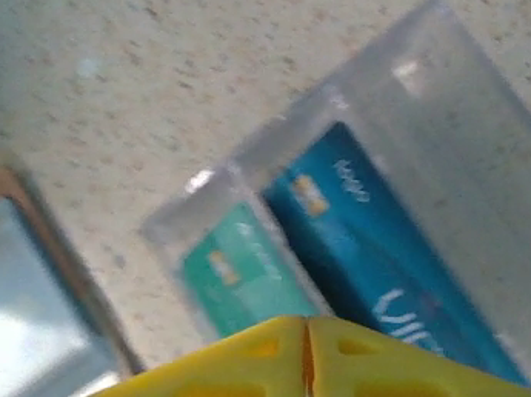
> Someone faces the lens and wants the blue card near x=388, y=256. Starting from the green card near x=243, y=279, which way should they reach, their left or right? Format: JSON
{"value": "left"}
> If the gripper were directly over the green card near x=243, y=279 but should be over the blue card near x=388, y=256, which way should it shift to correct the error, left or right? Format: JSON
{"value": "right"}
